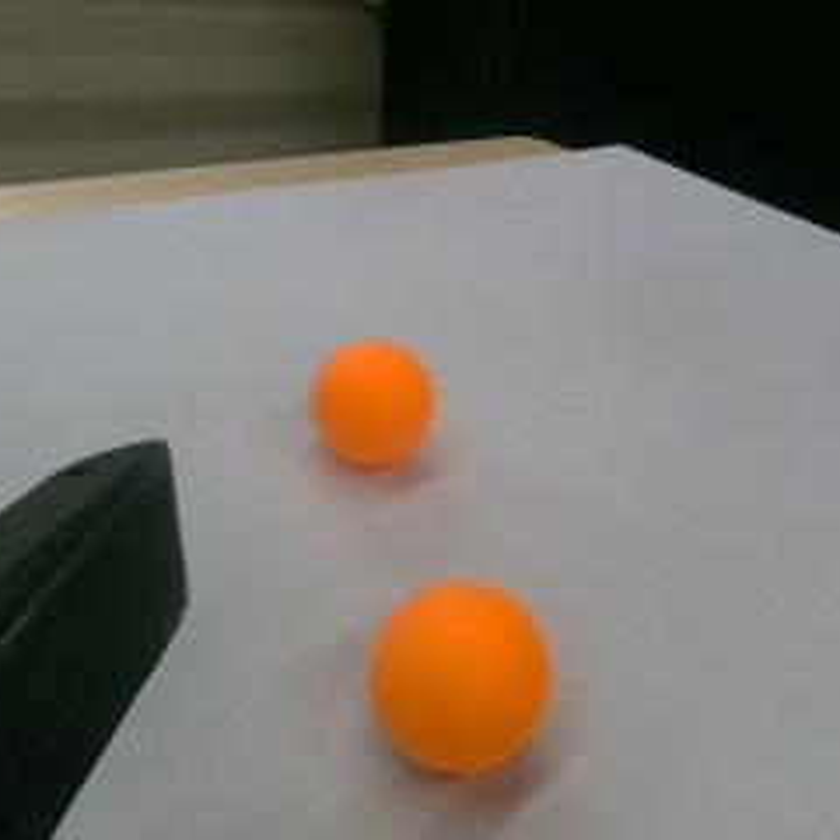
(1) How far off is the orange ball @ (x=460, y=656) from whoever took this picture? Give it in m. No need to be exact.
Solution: 0.15 m
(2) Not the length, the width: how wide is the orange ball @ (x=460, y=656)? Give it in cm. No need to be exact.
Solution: 4 cm
